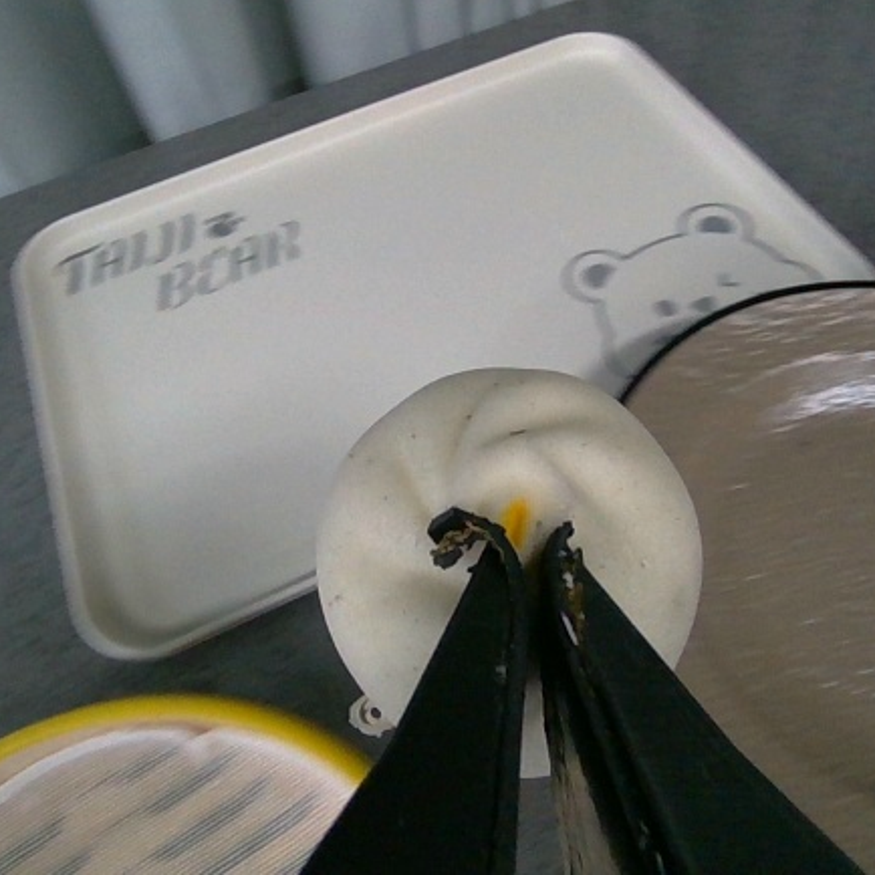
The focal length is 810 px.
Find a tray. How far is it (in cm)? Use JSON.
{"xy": [541, 208], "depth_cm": 44.0}
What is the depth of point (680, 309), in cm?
38.7
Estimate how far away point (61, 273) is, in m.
0.443
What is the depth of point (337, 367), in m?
0.386
